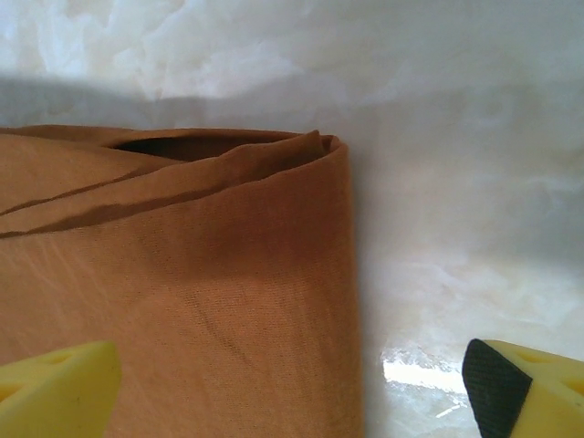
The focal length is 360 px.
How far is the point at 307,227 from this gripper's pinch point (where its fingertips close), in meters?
0.046

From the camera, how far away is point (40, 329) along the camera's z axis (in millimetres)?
198

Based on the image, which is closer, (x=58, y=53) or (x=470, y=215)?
(x=470, y=215)

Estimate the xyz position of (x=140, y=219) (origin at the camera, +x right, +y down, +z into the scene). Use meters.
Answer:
(-0.061, -0.001, 0.144)

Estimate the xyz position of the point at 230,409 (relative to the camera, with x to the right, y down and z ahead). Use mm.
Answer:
(-27, 83, 159)

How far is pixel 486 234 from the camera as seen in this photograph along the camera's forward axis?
4.75 inches

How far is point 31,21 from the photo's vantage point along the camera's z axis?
0.184 meters

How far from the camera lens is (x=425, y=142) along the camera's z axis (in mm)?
123

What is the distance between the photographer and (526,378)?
0.071 m

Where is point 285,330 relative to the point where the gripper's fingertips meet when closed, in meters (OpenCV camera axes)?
(-0.003, 0.005, 0.041)

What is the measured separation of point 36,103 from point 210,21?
0.388 feet

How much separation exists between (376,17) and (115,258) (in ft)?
0.458

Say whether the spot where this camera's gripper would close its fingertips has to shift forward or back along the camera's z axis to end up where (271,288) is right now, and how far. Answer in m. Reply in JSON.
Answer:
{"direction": "forward", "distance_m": 0.038}

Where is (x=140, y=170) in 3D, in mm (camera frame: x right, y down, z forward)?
(-64, -22, 150)

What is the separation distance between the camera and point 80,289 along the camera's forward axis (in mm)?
170

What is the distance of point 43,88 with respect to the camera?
0.623 feet

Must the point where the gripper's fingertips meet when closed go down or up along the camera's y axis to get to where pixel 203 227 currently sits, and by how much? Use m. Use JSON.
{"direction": "up", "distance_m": 0.034}

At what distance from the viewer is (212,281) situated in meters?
0.139

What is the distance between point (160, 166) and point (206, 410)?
112mm

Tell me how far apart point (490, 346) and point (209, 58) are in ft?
0.468

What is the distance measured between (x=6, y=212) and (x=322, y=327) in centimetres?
16.9

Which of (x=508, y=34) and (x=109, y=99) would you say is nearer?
(x=508, y=34)

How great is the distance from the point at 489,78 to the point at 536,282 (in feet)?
0.224

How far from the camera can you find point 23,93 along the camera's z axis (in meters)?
0.197
